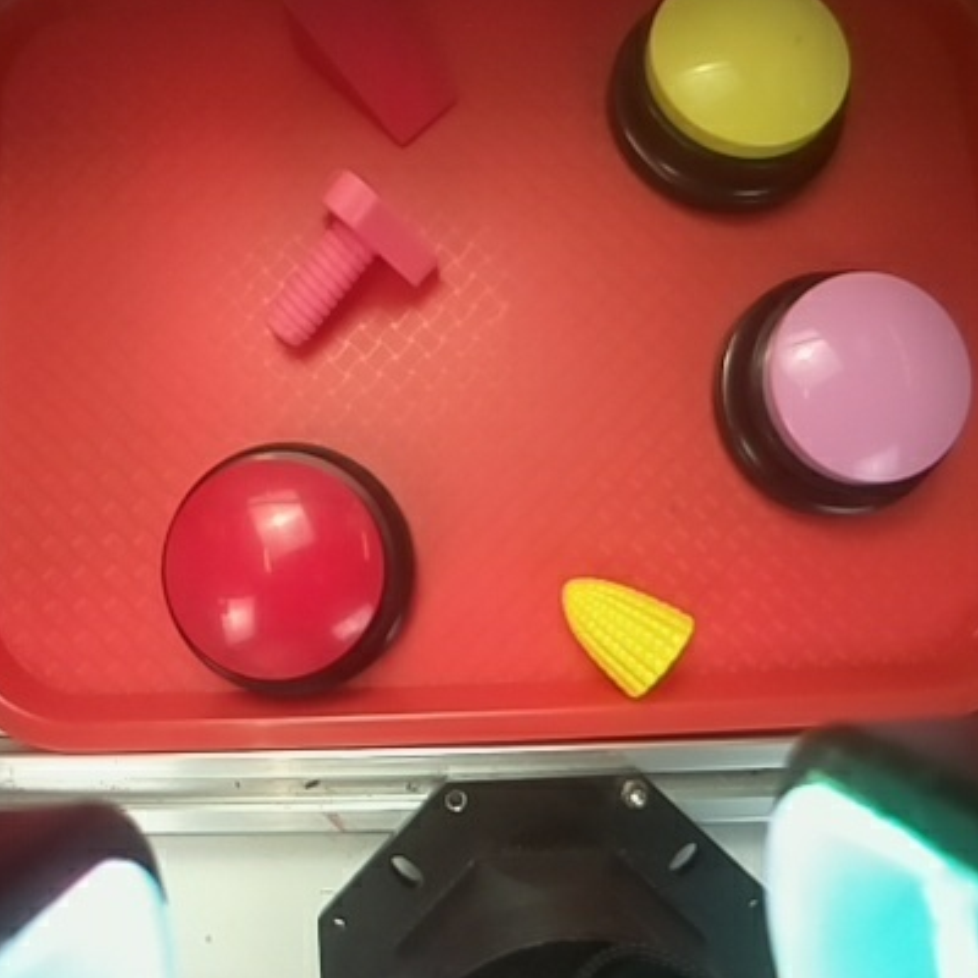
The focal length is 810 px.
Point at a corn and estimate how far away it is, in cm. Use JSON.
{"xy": [627, 634], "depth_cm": 27.1}
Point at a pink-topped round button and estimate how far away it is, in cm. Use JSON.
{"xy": [861, 382], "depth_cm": 26.8}
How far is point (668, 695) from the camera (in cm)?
27.8
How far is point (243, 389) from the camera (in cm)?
29.7
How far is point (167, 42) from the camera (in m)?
0.30
